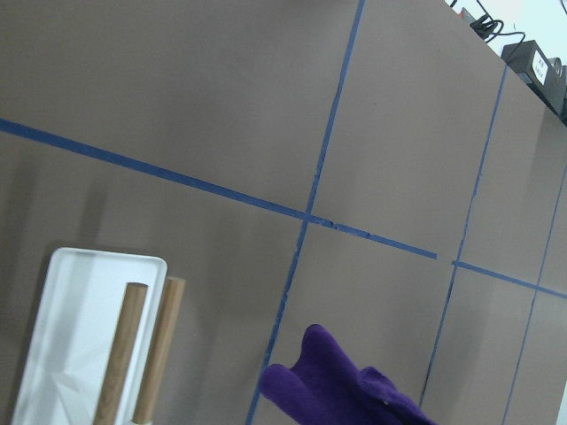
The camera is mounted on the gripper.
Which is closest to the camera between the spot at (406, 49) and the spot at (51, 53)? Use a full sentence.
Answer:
From the camera's viewpoint, the closer of the spot at (406, 49) and the spot at (51, 53) is the spot at (51, 53).
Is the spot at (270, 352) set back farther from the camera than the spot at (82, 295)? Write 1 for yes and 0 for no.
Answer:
1
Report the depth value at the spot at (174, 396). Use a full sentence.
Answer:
From where the picture was taken, the spot at (174, 396) is about 46.0 cm away.
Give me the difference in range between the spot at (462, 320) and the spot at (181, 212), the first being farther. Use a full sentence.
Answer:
Measured from the camera, the spot at (462, 320) sits behind the spot at (181, 212) by 38.9 cm.
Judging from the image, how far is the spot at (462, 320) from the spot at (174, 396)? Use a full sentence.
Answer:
The distance separating the spot at (462, 320) and the spot at (174, 396) is roughly 60.4 cm.
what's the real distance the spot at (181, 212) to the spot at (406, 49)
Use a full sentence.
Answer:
From the spot at (181, 212) to the spot at (406, 49) it is 42.8 cm.
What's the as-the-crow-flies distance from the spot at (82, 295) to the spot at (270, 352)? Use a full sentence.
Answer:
The spot at (270, 352) lies at a distance from the spot at (82, 295) of about 25.0 cm.
